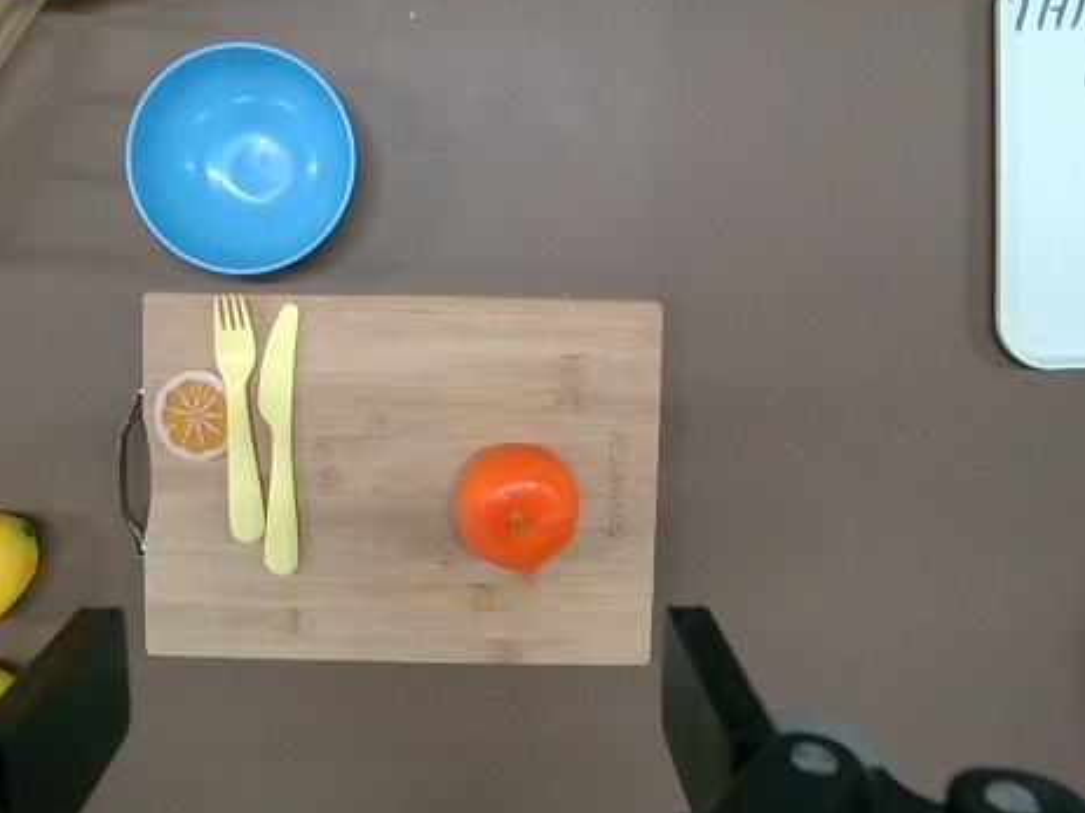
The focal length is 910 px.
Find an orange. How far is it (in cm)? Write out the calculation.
Position in the image: (519, 507)
Endpoints: (517, 443), (517, 570)
Apparent size = 570 - 443 = 127 px
Actual size ≈ 7.3 cm
Depth = focal length × actual size / apparent size = 910 × 7.3 / 127 = 52.3 cm
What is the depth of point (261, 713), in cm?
60.2
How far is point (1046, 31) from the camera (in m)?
0.57
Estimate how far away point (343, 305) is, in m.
0.57
